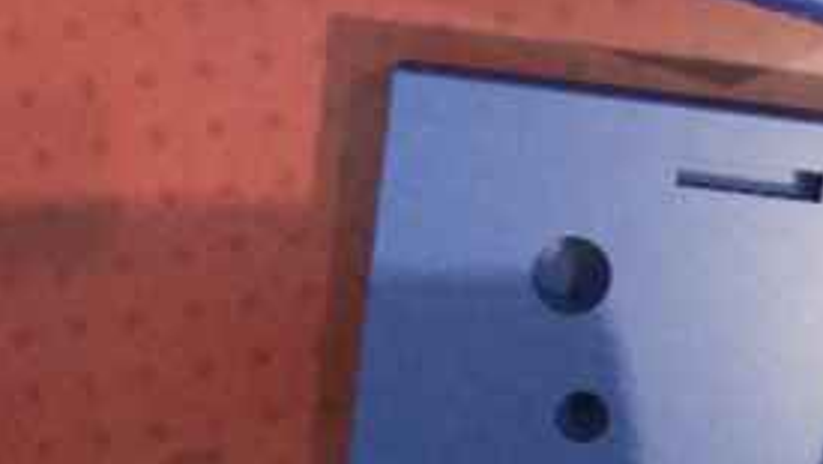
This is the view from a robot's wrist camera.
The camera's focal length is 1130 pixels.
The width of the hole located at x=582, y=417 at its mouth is 0.8 centimeters.
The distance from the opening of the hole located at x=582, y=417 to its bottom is 1.3 centimeters.
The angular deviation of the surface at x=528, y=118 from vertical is 90°.
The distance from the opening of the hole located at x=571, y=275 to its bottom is 1.2 centimeters.
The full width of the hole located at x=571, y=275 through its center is 1.2 centimeters.
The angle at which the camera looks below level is 76°.
